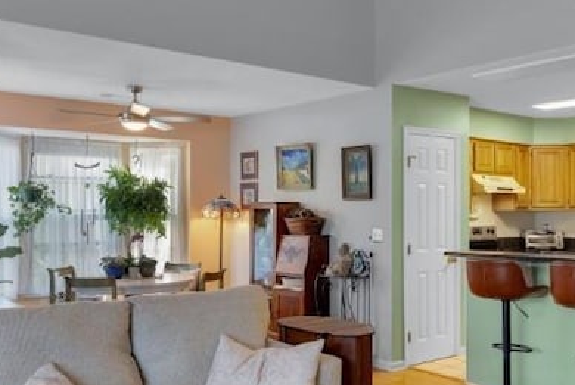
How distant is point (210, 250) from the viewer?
300 inches

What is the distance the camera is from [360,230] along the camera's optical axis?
5.88 meters

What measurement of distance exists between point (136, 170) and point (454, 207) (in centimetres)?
360

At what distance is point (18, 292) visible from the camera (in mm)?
6737

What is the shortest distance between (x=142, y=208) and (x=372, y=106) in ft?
7.13

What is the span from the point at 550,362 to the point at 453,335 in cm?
171

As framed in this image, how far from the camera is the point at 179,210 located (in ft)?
24.8

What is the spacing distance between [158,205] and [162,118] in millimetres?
734

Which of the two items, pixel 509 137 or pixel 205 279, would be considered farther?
pixel 509 137

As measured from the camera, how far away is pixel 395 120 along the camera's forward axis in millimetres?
5585

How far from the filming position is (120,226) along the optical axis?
223 inches

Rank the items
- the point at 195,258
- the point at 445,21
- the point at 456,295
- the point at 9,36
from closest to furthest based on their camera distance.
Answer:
1. the point at 9,36
2. the point at 445,21
3. the point at 456,295
4. the point at 195,258

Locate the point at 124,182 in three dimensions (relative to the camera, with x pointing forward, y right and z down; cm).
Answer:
(550, -134, -8)

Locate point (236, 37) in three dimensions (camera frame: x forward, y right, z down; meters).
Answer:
(4.94, -0.37, -1.16)

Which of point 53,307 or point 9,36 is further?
point 9,36

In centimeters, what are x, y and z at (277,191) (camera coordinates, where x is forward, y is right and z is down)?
(692, -10, -1)

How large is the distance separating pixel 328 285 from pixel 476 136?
231 cm

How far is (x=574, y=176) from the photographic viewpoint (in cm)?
716

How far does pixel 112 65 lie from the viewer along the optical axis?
16.7ft

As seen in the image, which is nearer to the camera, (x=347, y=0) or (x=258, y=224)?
(x=347, y=0)

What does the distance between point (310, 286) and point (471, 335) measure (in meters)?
1.68

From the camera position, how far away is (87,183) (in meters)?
7.23

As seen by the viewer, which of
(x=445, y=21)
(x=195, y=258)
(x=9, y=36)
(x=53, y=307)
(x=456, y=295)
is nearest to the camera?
(x=53, y=307)
